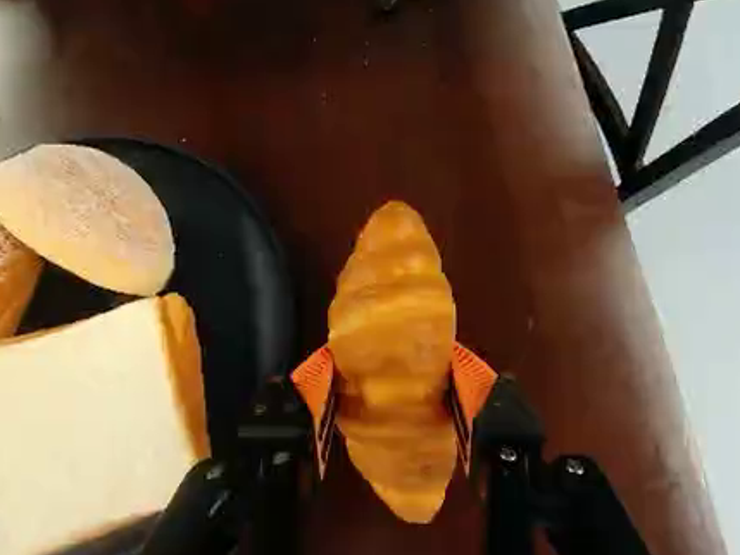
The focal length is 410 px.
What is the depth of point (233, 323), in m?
0.259
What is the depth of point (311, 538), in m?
0.239
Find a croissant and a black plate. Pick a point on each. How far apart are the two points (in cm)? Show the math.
Croissant: pixel (394, 312), depth ~ 17.0 cm
Black plate: pixel (232, 274), depth ~ 26.5 cm
Offset in the image plane ~ 10.6 cm
Depth offset = 26.5 - 17.0 = 9.5 cm
Total distance = sqrt(offset in the image plane**2 + depth offset**2) = sqrt(10.6**2 + 9.5**2) = 14.2 cm
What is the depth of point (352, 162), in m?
0.290
